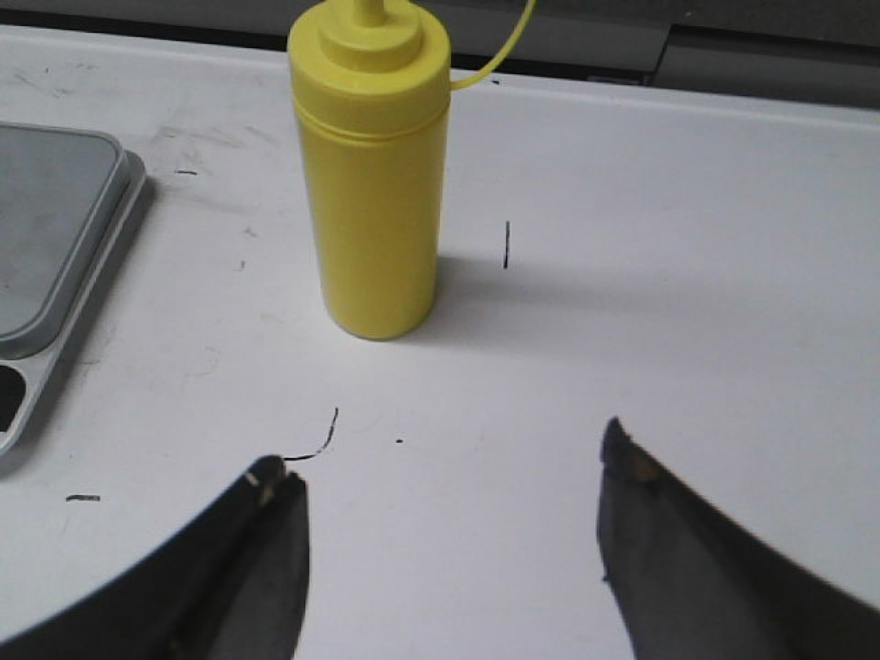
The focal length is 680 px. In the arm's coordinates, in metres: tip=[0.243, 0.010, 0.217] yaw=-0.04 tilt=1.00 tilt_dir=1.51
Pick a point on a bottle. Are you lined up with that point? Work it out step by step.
Bottle: at (371, 83)
Going straight down, the gripper lands: below the picture
Gap right in the picture ≈ -0.024 m
Gap up in the picture ≈ 0.164 m
Picture right, in the arm's axes = (cos(yaw), sin(yaw)) = (cos(-0.04), sin(-0.04)) = (0.999, -0.040)
Picture up, in the arm's axes = (-sin(yaw), cos(yaw)) = (0.040, 0.999)
Move = gap right · picture right + gap up · picture up = -0.024 · (0.999, -0.040) + 0.164 · (0.040, 0.999) = (-0.017, 0.165) m
New position = tip + move = (0.243, 0.010) + (-0.017, 0.165) = (0.226, 0.175) m
Length of the move = √((-0.017)² + 0.165²) = 0.166 m
Lined up (within 0.02 m)? 0.166 ≥ 0.02, so no
